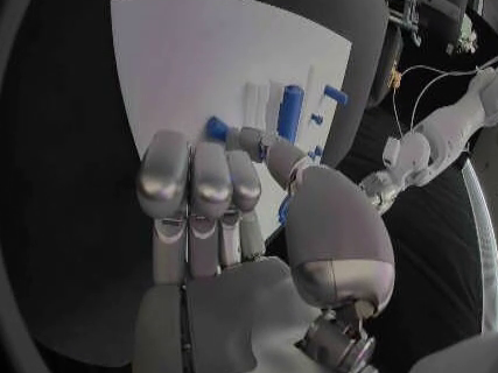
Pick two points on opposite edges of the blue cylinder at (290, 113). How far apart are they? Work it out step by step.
True size ≈ 2.6 cm
Edge pixels: (278, 111), (300, 115)
Size in pixels = √((300 − 278)² + (115 − 111)²) = 22 px
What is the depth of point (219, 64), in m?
0.117
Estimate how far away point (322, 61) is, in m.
0.212
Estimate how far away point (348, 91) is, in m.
0.362
